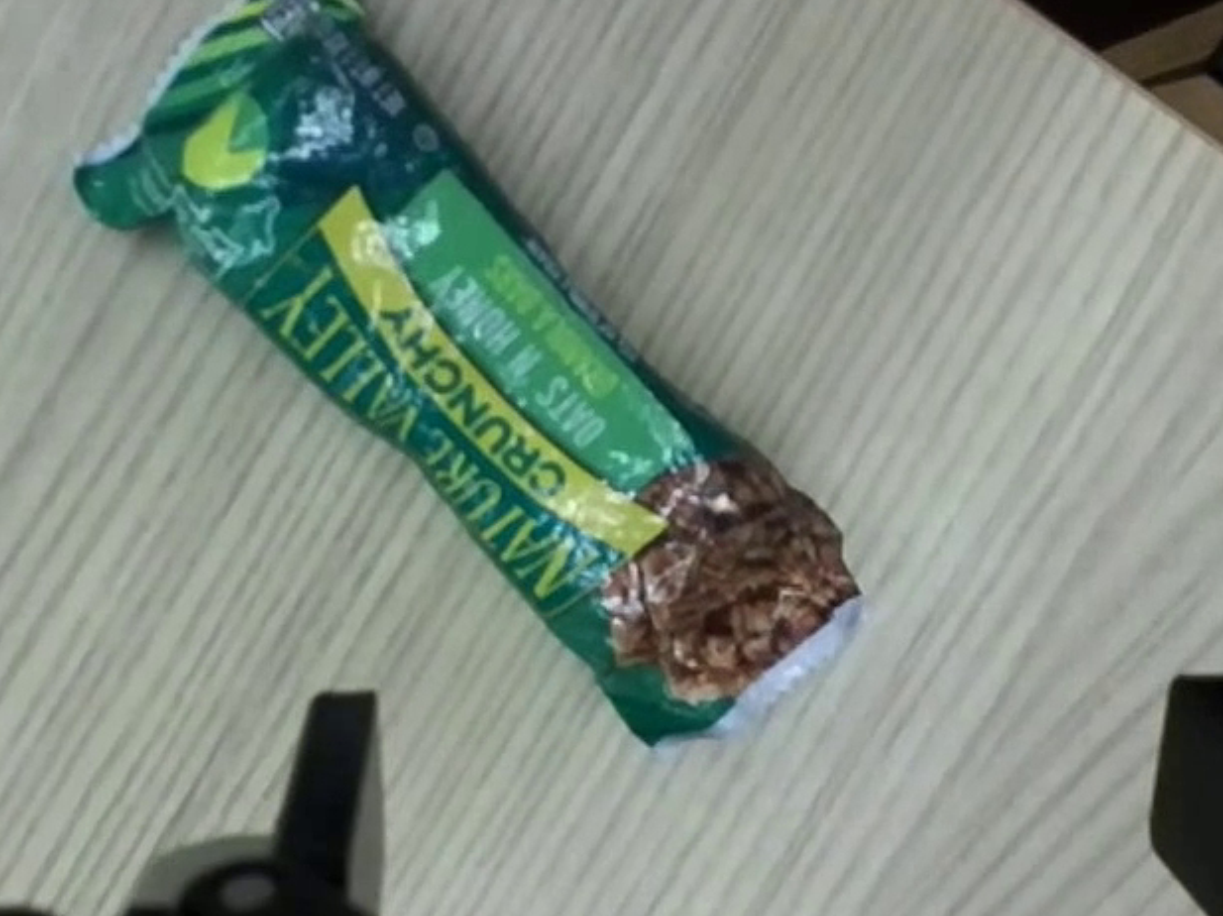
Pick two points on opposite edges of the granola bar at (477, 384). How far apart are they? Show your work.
Actual size ≈ 13.2 cm
Edges: (185, 48), (760, 710)
Size in the image = √((760 − 185)² + (710 − 48)²) = 877 px
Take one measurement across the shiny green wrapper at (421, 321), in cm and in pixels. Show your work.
Actual size ≈ 13.3 cm
Edges: (182, 46), (762, 713)
Size in the image = √((762 − 182)² + (713 − 46)²) = 884 px
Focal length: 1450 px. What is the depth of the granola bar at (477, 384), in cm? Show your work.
Depth = focal length × actual size ÷ size in the image = 1450 × 13.2 ÷ 877 = 21.8 cm
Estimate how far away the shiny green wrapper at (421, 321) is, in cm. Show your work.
Depth = focal length × actual size ÷ size in the image = 1450 × 13.3 ÷ 884 = 21.8 cm
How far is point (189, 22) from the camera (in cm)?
21.8
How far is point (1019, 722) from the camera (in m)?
0.254
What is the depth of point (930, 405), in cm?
24.0
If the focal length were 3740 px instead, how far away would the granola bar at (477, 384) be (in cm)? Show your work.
Depth = focal length × actual size ÷ size in the image = 3740 × 13.2 ÷ 877 = 56.3 cm
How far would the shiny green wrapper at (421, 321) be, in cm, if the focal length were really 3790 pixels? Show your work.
Depth = focal length × actual size ÷ size in the image = 3790 × 13.3 ÷ 884 = 57.0 cm
